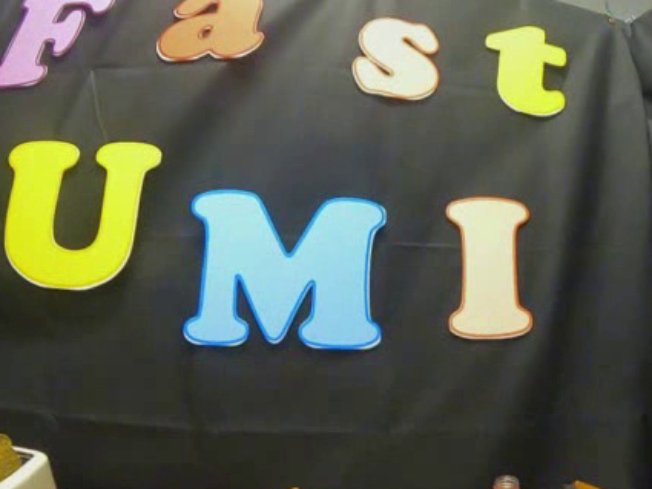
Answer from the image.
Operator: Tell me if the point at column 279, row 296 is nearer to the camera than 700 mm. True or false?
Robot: False.
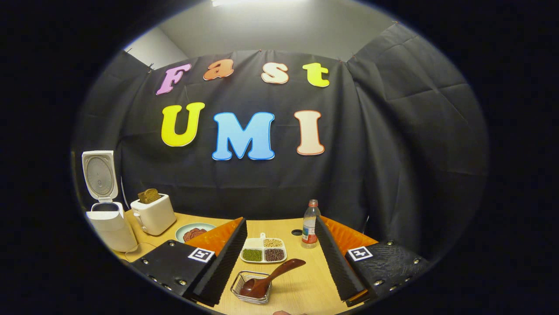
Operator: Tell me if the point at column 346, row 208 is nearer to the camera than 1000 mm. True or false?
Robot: True.
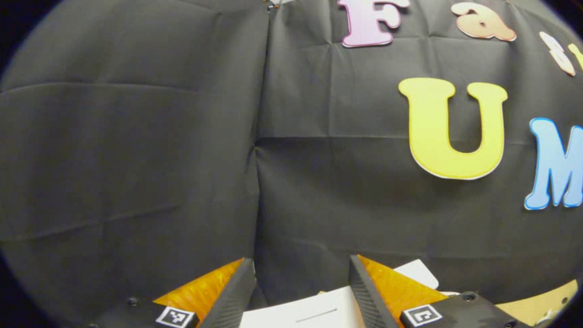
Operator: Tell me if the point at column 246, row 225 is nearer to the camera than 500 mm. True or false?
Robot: False.
